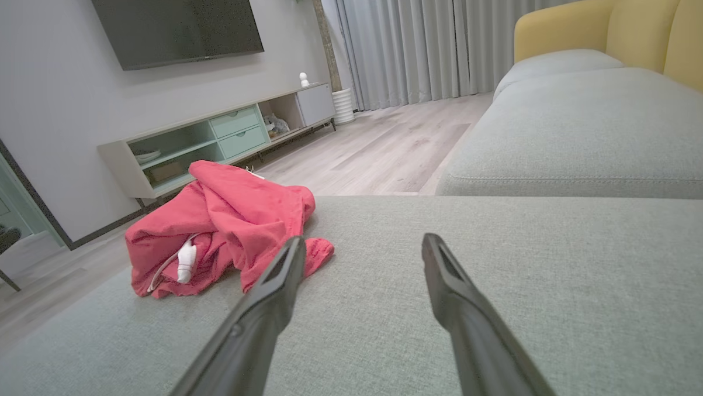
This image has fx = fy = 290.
The distance from the TV bench at column 218, row 139 to the spot at pixel column 612, row 26 is 2.63m.
From the lens, the garment at column 218, row 227 is about 0.29m away.
The nearer to the camera, of the TV bench at column 218, row 139 and the spot at pixel column 397, row 34, is the TV bench at column 218, row 139.
